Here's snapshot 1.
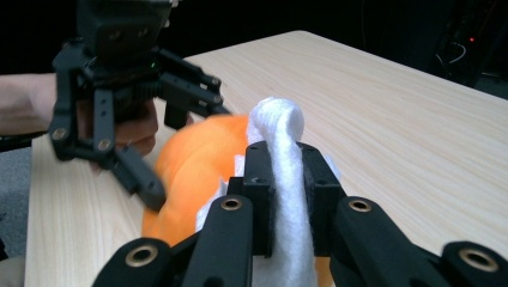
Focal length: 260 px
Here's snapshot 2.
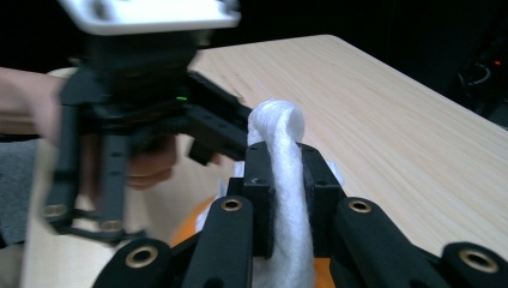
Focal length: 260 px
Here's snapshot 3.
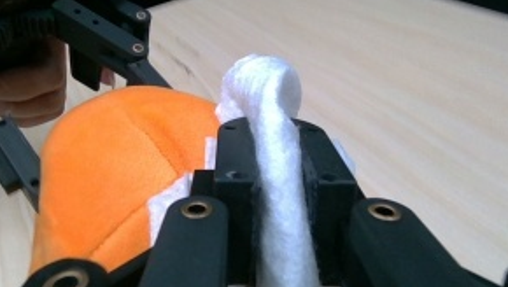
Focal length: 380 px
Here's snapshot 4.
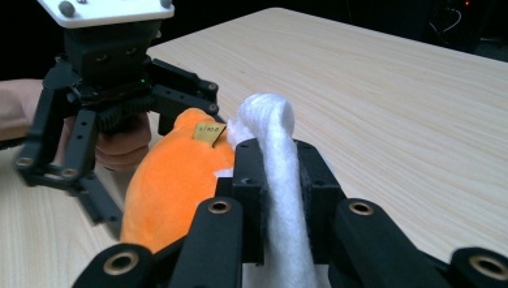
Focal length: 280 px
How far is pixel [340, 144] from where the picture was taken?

289mm

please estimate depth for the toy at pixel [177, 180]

108mm

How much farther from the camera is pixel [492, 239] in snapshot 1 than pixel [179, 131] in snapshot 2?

59mm

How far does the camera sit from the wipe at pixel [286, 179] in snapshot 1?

87mm

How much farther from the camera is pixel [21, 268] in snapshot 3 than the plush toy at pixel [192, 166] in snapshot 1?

121mm

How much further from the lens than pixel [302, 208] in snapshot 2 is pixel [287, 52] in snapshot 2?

469mm

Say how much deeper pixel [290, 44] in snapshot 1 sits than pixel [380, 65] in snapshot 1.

107mm

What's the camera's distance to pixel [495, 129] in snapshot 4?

286mm

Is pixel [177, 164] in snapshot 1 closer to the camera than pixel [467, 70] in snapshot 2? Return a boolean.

True

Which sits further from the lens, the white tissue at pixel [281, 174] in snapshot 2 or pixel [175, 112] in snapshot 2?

Pixel [175, 112] in snapshot 2

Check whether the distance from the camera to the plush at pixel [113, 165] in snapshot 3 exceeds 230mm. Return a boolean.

False

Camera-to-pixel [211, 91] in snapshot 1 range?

210mm

